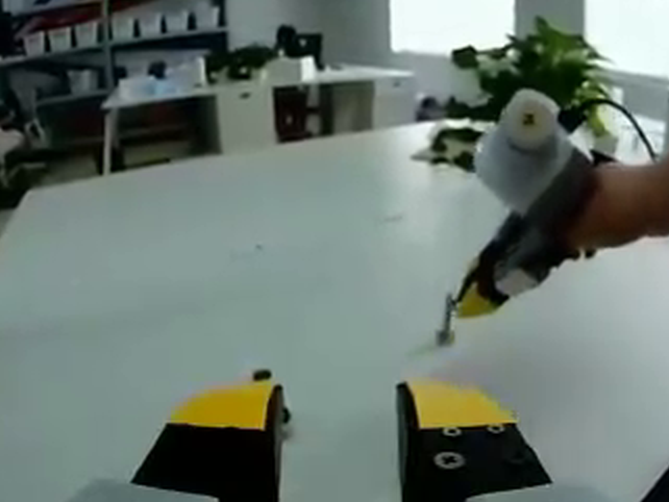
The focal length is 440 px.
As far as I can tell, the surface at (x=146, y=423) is 35.9 centimeters from the camera.
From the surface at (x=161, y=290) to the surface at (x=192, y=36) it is 533.9 centimeters.
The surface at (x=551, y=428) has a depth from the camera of 33.6 centimeters.
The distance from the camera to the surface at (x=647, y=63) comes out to 191.7 centimeters.
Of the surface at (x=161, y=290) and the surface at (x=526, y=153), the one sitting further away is the surface at (x=161, y=290).
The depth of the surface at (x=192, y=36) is 488.6 centimeters.
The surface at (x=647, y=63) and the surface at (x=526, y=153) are 255.8 centimeters apart.
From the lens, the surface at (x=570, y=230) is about 28.4 centimeters away.
